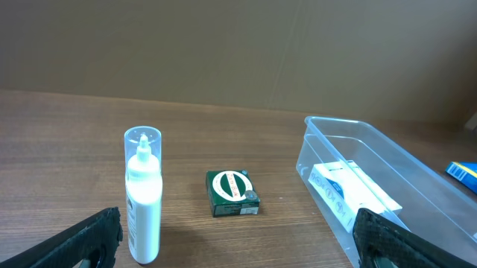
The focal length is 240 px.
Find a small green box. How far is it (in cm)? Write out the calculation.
Position in the image: (234, 199)
Edges: (208, 194), (255, 191)
Apparent span = √((255 - 208)² + (194 - 191)²) = 47 px
Actual span ≈ 6.4 cm
Depth = focal length × actual span / apparent span = 240 × 6.4 / 47 = 32.7 cm
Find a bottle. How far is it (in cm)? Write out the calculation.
Position in the image: (141, 136)
Edges: (126, 195), (161, 195)
Apparent span = 161 - 126 = 35 px
Actual span ≈ 2.9 cm
Depth = focal length × actual span / apparent span = 240 × 2.9 / 35 = 19.9 cm
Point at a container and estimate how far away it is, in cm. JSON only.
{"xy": [437, 214], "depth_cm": 30.6}
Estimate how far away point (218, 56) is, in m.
0.557
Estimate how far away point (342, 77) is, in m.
0.642
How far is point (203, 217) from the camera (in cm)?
30.8
